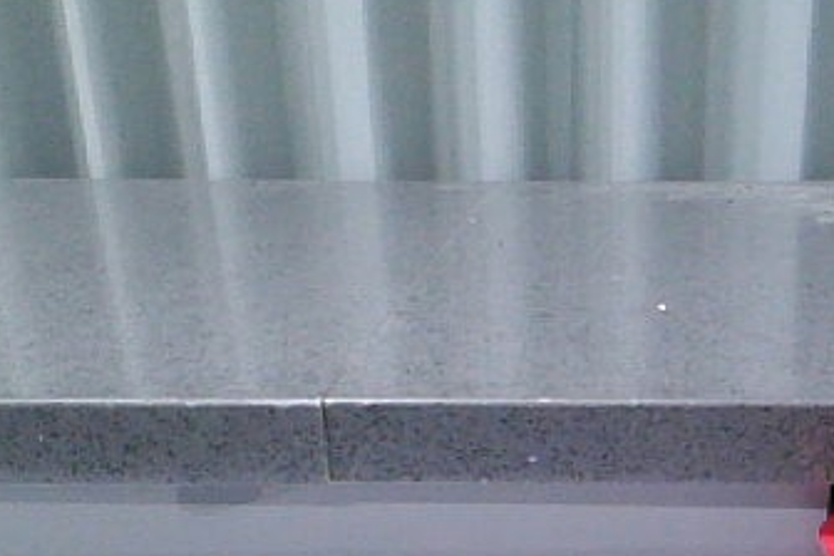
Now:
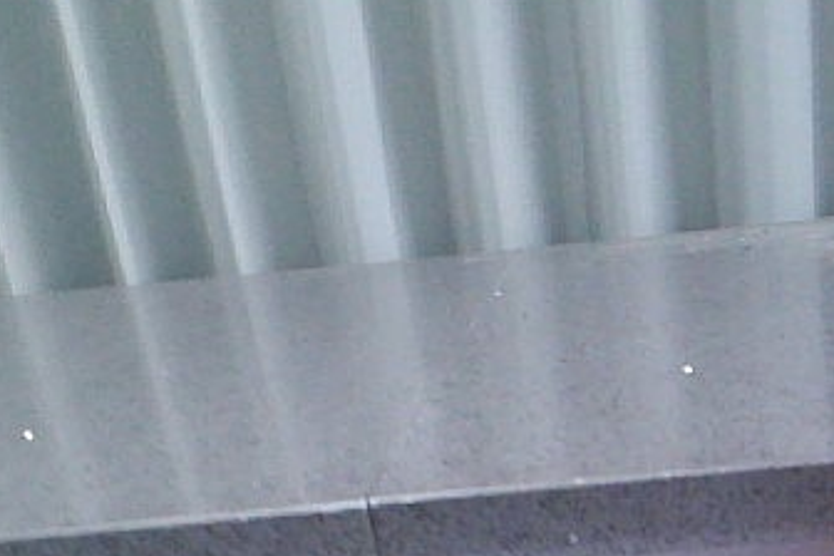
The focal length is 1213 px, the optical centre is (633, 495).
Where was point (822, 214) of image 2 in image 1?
[807, 178]
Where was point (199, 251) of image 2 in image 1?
[170, 155]
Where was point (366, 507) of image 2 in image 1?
[320, 406]
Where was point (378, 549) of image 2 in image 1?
[329, 451]
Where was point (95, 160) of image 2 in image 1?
[66, 42]
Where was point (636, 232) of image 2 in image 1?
[618, 176]
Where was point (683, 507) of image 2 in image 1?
[648, 437]
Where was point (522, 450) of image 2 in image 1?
[487, 366]
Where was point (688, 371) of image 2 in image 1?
[663, 308]
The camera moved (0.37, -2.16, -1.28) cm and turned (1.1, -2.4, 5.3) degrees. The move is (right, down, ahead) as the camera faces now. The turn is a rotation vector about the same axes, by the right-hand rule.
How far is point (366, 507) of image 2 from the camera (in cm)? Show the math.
In image 1: (320, 406)
Lens distortion: small
Without the rotation = (320, 406) rotated by (-1.1, 2.4, -5.3) degrees = (368, 457)
Disparity in y = 457 - 507 = -50 px
Pixels from centre = 457 - 495 = -38 px
Depth = (focal length * move down - pixels from centre * move ahead) / disparity = (1213 * (-2.16) - (-38) * (-1.28)) / (-50) = (-2620.08 - 48.64) / (-50) = -2668.72 / (-50) = 53.4 cm
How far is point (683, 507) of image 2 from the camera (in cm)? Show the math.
In image 1: (648, 437)
Lens distortion: small
Without the rotation = (648, 437) rotated by (-1.1, 2.4, -5.3) degrees = (694, 457)
Disparity in y = 457 - 507 = -50 px
Pixels from centre = 457 - 495 = -38 px
Depth = (focal length * move down - pixels from centre * move ahead) / disparity = (1213 * (-2.16) - (-38) * (-1.28)) / (-50) = (-2620.08 - 48.64) / (-50) = -2668.72 / (-50) = 53.4 cm
